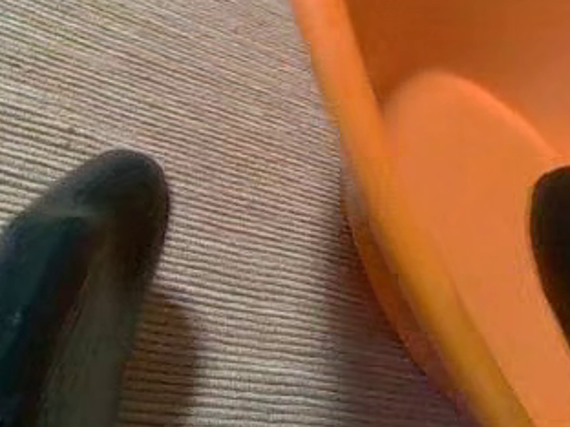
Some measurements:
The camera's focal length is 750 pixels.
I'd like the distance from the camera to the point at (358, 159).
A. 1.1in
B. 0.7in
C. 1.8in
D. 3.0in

D. 3.0in

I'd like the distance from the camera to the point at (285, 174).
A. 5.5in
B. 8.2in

A. 5.5in

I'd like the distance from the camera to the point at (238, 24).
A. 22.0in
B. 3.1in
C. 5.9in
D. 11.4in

C. 5.9in

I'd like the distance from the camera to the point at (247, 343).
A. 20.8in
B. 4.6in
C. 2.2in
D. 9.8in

B. 4.6in

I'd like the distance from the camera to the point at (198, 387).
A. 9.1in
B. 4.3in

B. 4.3in

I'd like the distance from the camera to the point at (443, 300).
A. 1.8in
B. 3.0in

B. 3.0in

